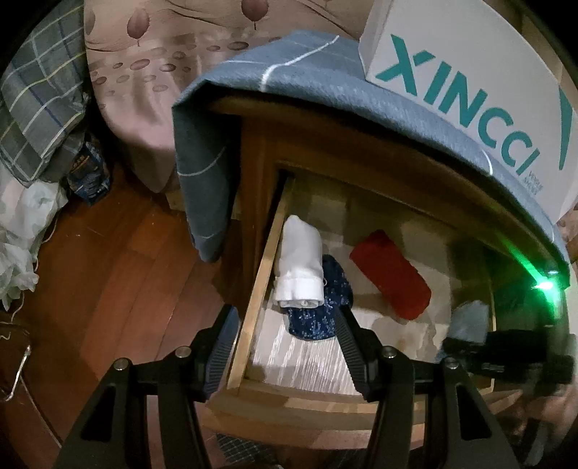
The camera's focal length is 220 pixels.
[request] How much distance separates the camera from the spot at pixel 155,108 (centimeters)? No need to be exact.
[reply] 37 centimeters
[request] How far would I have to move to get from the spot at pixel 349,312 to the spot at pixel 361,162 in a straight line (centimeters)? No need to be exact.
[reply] 11 centimeters
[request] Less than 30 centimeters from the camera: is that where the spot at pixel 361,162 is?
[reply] yep
